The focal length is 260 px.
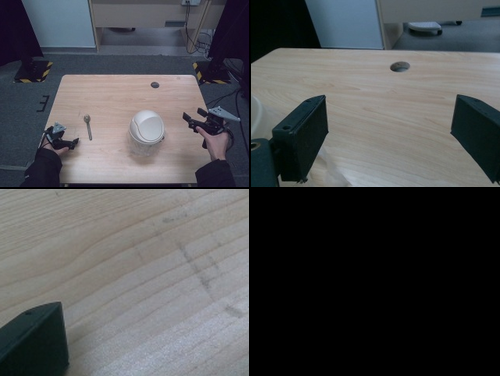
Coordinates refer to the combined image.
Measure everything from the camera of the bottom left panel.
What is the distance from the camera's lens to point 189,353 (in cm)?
9.6

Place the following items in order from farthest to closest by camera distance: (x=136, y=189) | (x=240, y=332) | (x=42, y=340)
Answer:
(x=136, y=189) > (x=240, y=332) > (x=42, y=340)

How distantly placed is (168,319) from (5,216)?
0.098 metres

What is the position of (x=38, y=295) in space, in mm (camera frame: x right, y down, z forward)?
(-36, 6, 118)

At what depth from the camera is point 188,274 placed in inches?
4.40

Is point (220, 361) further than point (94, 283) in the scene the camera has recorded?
No

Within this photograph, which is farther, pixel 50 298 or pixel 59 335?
pixel 50 298

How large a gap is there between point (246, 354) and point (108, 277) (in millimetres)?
66

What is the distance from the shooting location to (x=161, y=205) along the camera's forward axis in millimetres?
133

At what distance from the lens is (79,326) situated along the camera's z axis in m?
0.108

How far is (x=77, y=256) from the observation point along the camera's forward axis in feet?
0.408

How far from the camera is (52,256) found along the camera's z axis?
0.414 ft

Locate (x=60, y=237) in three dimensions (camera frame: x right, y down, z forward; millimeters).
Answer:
(-30, -21, 131)

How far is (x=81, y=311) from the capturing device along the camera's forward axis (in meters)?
0.111

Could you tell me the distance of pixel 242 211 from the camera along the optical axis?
12.4 centimetres

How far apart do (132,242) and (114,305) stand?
1.29 inches

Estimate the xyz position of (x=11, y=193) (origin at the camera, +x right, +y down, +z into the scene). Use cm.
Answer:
(-5.8, -4.7, 15.0)

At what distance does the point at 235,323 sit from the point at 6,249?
10.9 cm

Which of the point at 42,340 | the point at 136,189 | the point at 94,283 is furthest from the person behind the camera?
the point at 136,189

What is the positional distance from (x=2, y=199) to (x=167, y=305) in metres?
0.104

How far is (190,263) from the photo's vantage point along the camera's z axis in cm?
11.4
